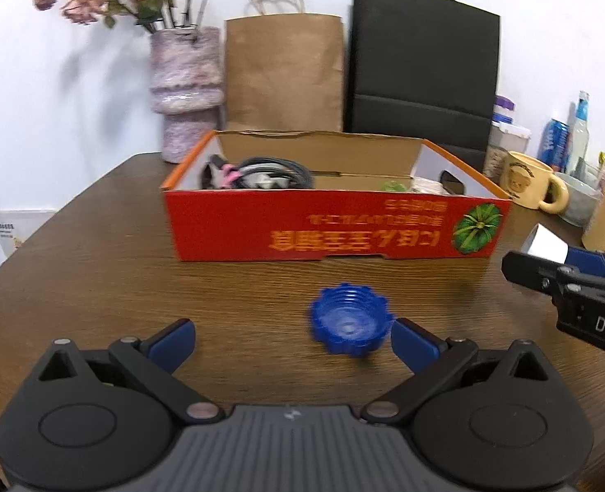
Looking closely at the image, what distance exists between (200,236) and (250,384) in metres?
0.131

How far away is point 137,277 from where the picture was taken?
239 millimetres

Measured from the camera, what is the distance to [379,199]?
0.238 m

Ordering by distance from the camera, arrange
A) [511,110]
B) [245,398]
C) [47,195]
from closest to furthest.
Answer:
[245,398], [511,110], [47,195]

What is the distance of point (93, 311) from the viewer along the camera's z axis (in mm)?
199

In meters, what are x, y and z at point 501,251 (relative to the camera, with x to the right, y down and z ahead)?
(0.230, 0.007, 0.301)

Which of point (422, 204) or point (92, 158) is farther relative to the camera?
point (92, 158)

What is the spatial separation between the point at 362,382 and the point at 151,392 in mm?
137

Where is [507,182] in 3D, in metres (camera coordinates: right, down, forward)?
(0.359, -0.109, 0.443)

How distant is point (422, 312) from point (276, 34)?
1.540 feet

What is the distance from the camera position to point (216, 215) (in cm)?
23.4

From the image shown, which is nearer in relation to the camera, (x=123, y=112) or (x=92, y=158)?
(x=123, y=112)

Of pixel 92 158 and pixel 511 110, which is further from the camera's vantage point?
pixel 92 158

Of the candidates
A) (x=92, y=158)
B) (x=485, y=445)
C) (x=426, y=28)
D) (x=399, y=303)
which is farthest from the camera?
(x=92, y=158)

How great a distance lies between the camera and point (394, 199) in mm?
239

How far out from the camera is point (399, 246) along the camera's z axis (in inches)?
10.59

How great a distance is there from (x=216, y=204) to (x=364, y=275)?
0.444 ft

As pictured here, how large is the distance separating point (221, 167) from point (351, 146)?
0.716ft

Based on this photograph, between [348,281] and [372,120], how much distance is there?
307 mm

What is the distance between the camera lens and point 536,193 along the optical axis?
0.406 metres

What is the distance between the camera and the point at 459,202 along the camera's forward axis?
0.246 meters

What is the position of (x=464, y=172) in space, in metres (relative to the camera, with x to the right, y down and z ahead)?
(0.201, -0.091, 0.336)

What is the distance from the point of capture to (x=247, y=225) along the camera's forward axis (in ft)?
0.794
